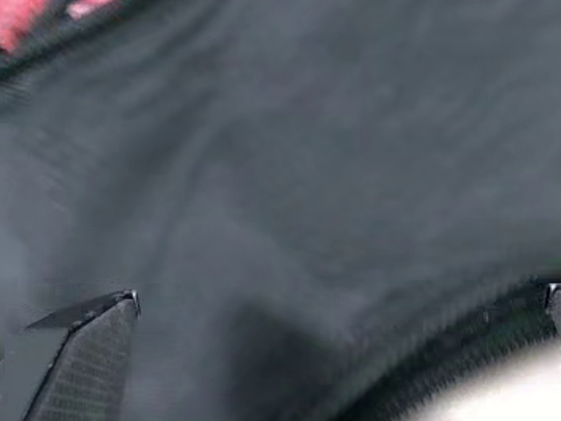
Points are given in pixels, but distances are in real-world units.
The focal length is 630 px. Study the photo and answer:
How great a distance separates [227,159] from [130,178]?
0.025 m

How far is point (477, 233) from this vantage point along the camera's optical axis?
5.44 inches

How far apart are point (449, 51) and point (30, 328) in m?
0.125

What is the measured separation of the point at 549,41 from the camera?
6.25 inches

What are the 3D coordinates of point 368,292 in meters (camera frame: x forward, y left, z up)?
(0.136, -0.019, -0.018)

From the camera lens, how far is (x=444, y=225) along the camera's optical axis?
14.1 cm

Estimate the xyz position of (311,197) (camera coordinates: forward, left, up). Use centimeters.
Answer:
(15.1, -0.7, 0.3)

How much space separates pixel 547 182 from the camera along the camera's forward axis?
0.142m

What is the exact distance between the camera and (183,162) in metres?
0.161

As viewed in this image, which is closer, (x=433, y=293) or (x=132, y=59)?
(x=433, y=293)

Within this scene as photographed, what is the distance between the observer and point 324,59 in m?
0.169

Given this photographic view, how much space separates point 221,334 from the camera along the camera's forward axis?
0.139 meters

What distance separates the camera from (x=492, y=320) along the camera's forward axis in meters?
0.126

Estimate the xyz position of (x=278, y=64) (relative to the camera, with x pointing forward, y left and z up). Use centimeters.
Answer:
(17.0, 0.1, 3.9)

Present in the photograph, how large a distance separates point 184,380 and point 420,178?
0.071m

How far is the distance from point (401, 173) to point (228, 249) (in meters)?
0.045

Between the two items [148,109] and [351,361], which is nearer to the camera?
[351,361]

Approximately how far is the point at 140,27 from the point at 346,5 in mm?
57

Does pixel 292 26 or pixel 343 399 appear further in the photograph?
pixel 292 26

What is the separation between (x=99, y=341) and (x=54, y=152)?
91 millimetres

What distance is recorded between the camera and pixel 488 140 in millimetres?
150
